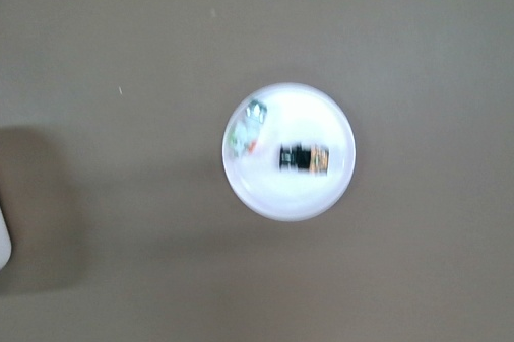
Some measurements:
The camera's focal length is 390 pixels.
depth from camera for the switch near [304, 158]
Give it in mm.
549 mm.
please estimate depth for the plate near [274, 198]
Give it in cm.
57.4 cm.
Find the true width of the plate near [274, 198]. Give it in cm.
18.4 cm.
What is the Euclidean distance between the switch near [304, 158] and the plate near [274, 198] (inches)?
2.9 in.
